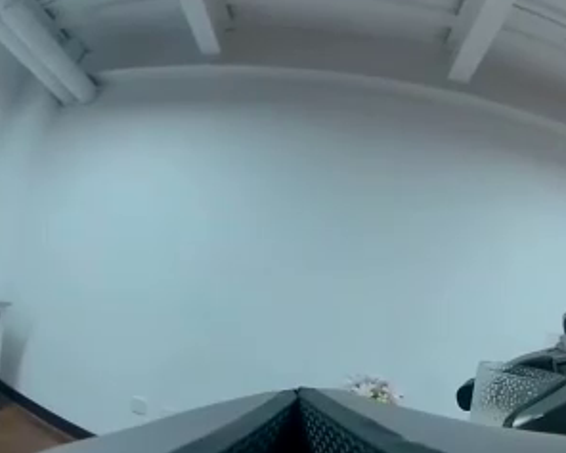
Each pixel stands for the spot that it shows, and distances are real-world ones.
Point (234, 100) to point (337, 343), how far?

165.8 cm

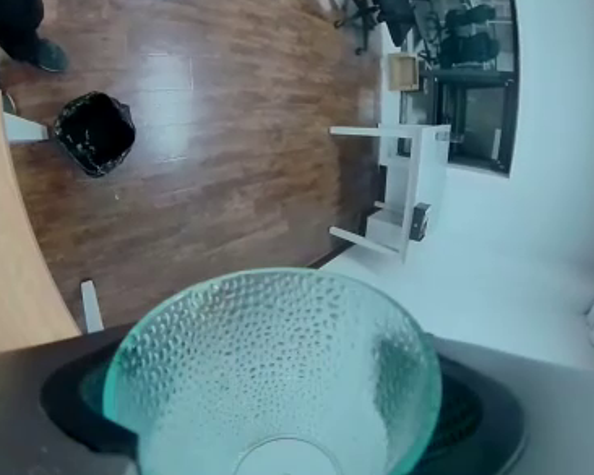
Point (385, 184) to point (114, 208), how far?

269.1 cm

